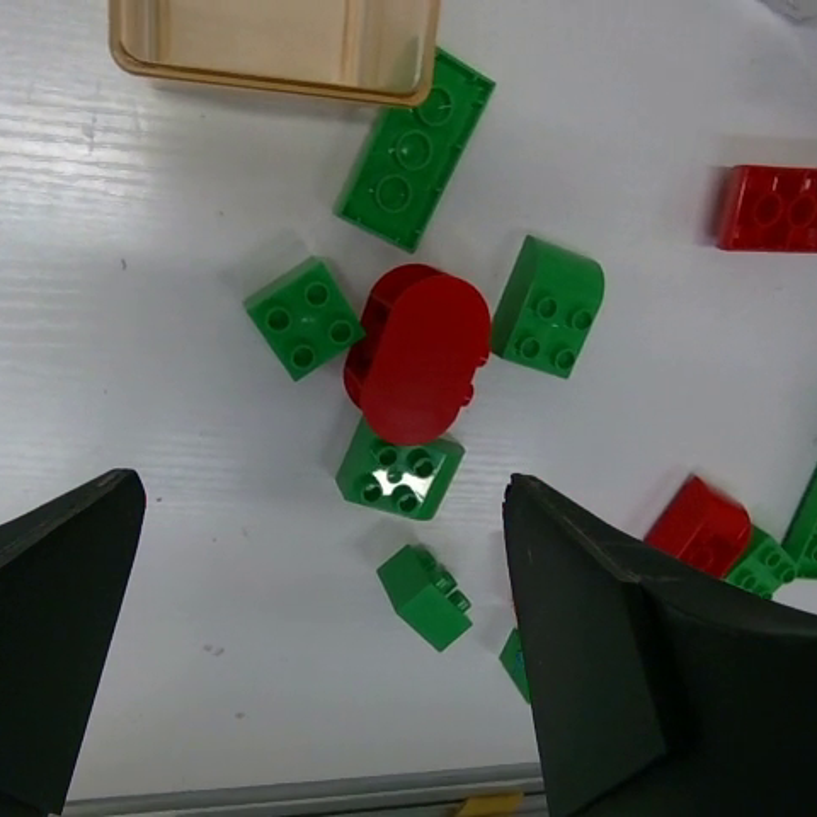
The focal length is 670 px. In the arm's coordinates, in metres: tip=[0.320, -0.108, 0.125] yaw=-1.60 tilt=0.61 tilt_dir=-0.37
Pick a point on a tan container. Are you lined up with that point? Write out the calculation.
Tan container: pixel (348, 50)
Going straight down, the gripper lands at: (256, 368)
Offset right in the image ≈ 0.034 m
Offset up in the image ≈ 0.111 m
Image right, in the arm's axes = (cos(yaw), sin(yaw)) = (cos(-1.60), sin(-1.60)) = (-0.029, -1.000)
Image up, in the arm's axes = (-sin(yaw), cos(yaw)) = (1.000, -0.029)
Move = offset right × image right + offset up × image up = 0.034 × (-0.029, -1.000) + 0.111 × (1.000, -0.029) = (0.110, -0.037) m
Target = tip + move = (0.320, -0.108) + (0.110, -0.037) = (0.430, -0.145) m
Length of the move = √(0.110² + (-0.037)²) = 0.116 m
Lined up (within 0.02 m)? 0.116 ≥ 0.02, so no
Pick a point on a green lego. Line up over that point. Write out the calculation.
Green lego: pixel (416, 145)
Going straight down, the gripper lands at: (256, 368)
Offset right in the image ≈ 0.057 m
Offset up in the image ≈ 0.081 m
Image right, in the arm's axes = (cos(yaw), sin(yaw)) = (cos(-1.60), sin(-1.60)) = (-0.029, -1.000)
Image up, in the arm's axes = (-sin(yaw), cos(yaw)) = (1.000, -0.029)
Move = offset right × image right + offset up × image up = 0.057 × (-0.029, -1.000) + 0.081 × (1.000, -0.029) = (0.079, -0.059) m
Target = tip + move = (0.320, -0.108) + (0.079, -0.059) = (0.399, -0.167) m
Length of the move = √(0.079² + (-0.059)²) = 0.099 m
Already lined up (within 0.02 m)? 0.099 ≥ 0.02, so no
